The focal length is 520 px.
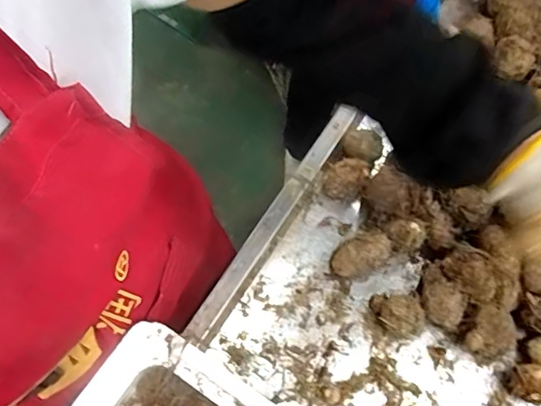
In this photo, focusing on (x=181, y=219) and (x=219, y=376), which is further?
(x=181, y=219)

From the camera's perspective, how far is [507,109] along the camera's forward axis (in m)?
0.310

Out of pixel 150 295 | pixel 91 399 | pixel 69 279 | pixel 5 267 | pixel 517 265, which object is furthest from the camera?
pixel 517 265

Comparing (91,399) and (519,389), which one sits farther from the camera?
(519,389)

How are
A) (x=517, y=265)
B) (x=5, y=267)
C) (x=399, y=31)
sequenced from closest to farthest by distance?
(x=5, y=267), (x=399, y=31), (x=517, y=265)

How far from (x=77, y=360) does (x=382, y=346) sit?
271 mm

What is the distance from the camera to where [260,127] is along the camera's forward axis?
149.2 cm

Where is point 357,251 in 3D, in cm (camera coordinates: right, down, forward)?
(8.4, 4.7, 49.4)

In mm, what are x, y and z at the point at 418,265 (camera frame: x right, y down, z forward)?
(151, 63, 523)

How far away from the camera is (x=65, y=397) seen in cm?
40.0

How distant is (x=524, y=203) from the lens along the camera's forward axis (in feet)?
1.119

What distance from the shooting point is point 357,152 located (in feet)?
1.766

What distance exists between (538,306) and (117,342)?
370mm

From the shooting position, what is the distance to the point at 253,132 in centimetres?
149.3

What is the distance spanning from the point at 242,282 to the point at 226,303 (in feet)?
0.089

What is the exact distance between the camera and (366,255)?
1.612 ft

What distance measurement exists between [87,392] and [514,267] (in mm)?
392

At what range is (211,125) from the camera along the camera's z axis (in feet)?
4.960

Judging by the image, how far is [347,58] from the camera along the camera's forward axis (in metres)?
0.355

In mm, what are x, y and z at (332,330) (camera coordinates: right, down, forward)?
(60, 123, 501)

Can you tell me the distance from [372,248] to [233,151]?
1.042 m

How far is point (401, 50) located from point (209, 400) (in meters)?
0.300

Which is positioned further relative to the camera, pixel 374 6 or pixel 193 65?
pixel 193 65
